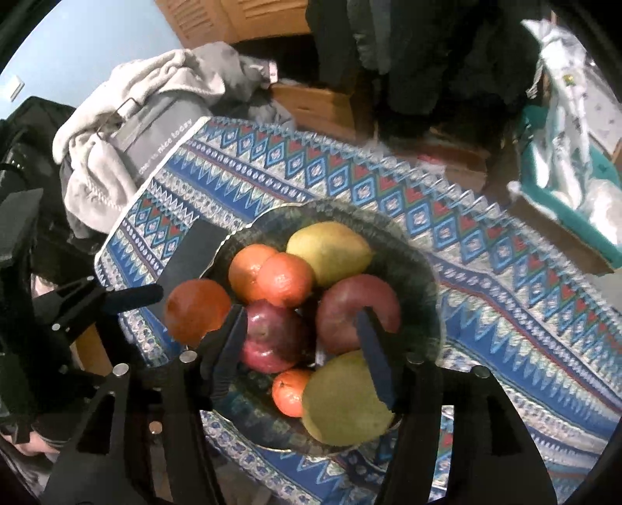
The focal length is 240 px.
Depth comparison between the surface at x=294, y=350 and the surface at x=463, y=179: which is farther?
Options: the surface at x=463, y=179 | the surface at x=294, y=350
the surface at x=463, y=179
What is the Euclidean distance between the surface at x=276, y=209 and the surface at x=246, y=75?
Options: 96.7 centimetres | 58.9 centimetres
58.9 centimetres
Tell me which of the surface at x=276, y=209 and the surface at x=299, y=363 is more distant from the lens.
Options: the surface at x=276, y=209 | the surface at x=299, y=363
the surface at x=276, y=209
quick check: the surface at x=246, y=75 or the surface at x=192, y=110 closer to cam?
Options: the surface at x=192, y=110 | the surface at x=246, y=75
the surface at x=192, y=110
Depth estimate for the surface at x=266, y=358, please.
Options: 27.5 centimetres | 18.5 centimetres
18.5 centimetres
